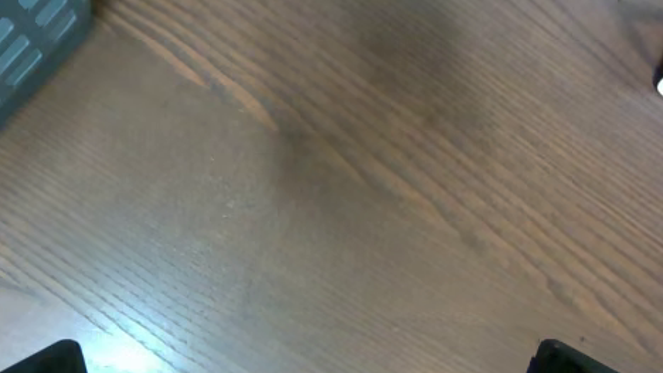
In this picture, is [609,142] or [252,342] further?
[609,142]

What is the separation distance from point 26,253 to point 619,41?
49.6cm

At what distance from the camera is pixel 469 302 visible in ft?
1.162

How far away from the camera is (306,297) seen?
0.330m

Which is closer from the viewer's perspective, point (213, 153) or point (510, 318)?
point (213, 153)

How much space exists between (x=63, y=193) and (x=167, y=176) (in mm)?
71

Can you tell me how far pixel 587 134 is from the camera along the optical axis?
393 millimetres

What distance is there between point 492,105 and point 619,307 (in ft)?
0.633

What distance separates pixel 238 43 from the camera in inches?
13.51

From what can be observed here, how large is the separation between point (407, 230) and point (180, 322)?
17.8 cm

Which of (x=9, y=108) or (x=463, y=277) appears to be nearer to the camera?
(x=9, y=108)

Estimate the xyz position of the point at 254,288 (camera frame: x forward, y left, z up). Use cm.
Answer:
(32.3, 5.5, -7.3)

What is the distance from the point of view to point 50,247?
0.299m

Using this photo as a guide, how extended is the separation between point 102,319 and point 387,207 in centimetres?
21.7

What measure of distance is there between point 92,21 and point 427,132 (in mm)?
260

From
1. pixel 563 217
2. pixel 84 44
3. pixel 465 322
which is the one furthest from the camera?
pixel 563 217

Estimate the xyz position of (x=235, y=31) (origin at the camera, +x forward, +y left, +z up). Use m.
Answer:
(0.344, 0.072, 0.115)

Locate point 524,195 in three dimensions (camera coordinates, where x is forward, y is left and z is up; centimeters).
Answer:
(37.5, -15.3, -0.7)

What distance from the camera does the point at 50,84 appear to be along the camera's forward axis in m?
0.312

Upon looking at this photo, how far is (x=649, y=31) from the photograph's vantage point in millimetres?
418

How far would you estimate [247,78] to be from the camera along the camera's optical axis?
341 millimetres

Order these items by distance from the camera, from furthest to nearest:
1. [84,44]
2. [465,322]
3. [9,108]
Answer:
[465,322] > [84,44] > [9,108]

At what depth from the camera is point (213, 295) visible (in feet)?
1.039
